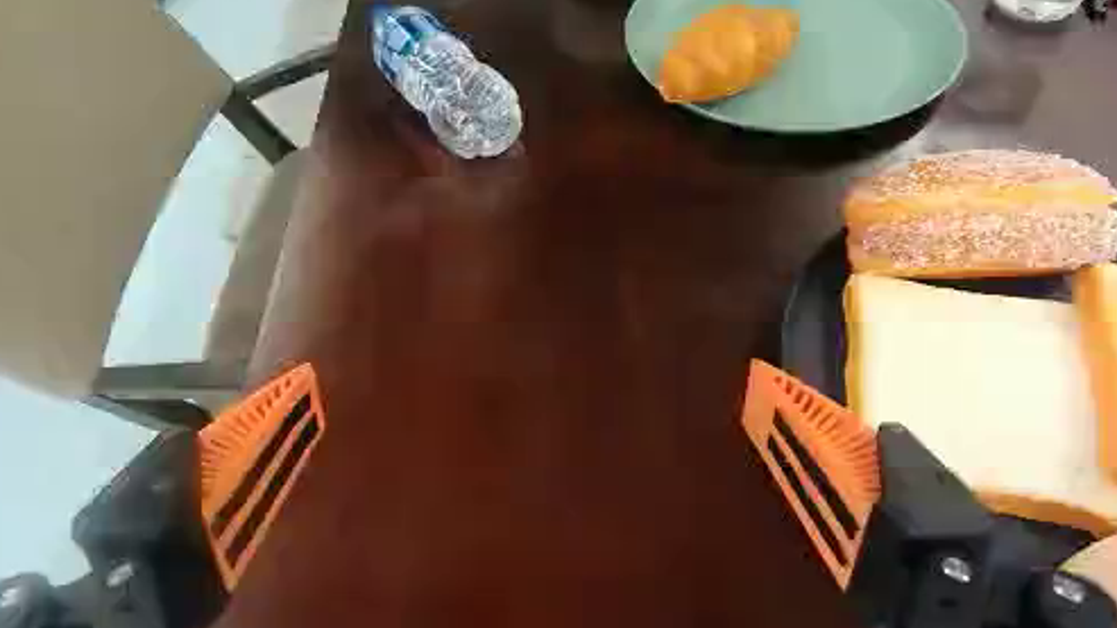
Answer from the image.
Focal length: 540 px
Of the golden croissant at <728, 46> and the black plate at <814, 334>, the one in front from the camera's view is the black plate.
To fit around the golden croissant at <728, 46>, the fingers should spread 6.5 cm.
